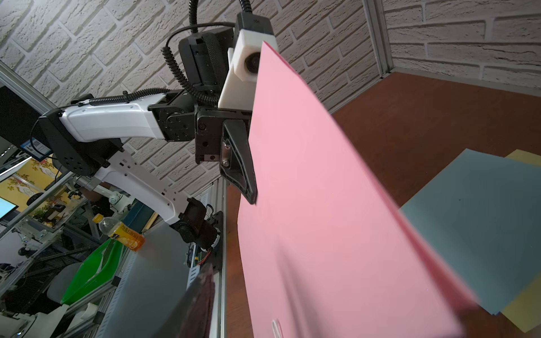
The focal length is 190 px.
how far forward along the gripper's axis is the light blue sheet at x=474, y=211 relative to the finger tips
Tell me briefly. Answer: 16.3 cm.
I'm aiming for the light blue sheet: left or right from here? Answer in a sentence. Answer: That's right.
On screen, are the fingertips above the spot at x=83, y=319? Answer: Yes.
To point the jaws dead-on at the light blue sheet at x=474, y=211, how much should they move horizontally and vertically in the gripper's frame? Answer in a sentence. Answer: The gripper should go 31.5 cm right and 9.5 cm down.
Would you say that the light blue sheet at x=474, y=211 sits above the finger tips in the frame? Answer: Yes.
